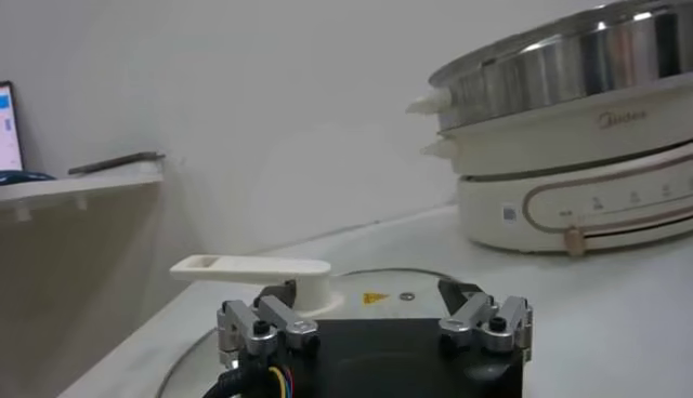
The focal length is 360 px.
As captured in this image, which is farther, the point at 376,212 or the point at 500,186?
the point at 376,212

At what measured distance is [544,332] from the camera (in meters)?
0.250

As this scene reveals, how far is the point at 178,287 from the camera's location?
775 millimetres

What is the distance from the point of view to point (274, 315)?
0.562 feet

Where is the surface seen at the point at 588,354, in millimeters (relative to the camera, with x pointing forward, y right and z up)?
(219, 150, -92)

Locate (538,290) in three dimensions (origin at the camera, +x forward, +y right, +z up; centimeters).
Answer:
(31.0, 16.7, -7.5)

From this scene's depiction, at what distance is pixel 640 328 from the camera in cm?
23.1

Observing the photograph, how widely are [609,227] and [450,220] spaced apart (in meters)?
0.310

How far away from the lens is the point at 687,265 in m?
0.288

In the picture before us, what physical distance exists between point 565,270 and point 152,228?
0.746 meters

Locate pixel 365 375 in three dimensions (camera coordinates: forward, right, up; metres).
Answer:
(0.129, 0.007, -0.062)

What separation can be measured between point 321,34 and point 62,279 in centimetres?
75.1

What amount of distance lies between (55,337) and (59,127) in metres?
0.461

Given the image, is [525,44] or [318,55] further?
[318,55]

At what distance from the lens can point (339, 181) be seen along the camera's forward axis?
2.454 feet

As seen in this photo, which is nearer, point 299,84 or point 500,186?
point 500,186

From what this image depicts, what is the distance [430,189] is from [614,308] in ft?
1.675

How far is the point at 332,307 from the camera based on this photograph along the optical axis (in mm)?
320

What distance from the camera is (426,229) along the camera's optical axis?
1.975 ft

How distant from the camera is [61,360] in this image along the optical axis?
2.601 ft

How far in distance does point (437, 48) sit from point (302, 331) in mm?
704
